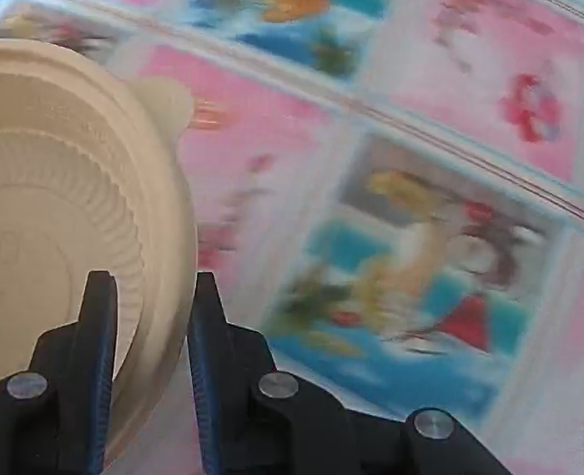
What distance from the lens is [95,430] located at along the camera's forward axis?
0.071 m

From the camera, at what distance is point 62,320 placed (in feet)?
0.480

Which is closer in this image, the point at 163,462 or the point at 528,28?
the point at 163,462

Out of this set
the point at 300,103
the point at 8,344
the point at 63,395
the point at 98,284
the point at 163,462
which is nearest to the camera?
the point at 63,395

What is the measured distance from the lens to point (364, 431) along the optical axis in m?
0.080

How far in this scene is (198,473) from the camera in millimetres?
224

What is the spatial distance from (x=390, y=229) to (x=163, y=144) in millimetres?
164

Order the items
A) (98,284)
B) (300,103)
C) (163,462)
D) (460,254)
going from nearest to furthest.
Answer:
(98,284)
(163,462)
(460,254)
(300,103)

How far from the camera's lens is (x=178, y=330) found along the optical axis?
10.4 centimetres

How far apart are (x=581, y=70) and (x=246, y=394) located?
308 mm

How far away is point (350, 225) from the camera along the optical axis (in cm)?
26.0

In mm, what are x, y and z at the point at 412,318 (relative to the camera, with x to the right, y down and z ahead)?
(60, 40, 245)

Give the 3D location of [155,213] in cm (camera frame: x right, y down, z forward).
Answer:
(-3.0, -0.5, 11.1)

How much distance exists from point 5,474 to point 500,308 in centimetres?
23.6

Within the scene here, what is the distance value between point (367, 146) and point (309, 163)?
3.3 centimetres

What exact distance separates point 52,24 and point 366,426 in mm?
340

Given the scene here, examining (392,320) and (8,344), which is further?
(392,320)

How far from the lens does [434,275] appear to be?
0.251 m

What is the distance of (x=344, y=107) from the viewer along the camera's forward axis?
11.00 inches

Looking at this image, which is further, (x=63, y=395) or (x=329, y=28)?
(x=329, y=28)

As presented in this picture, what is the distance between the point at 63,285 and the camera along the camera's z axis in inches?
5.85

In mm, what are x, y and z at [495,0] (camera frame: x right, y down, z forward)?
(146, -146, 301)

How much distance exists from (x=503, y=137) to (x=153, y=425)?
236 mm
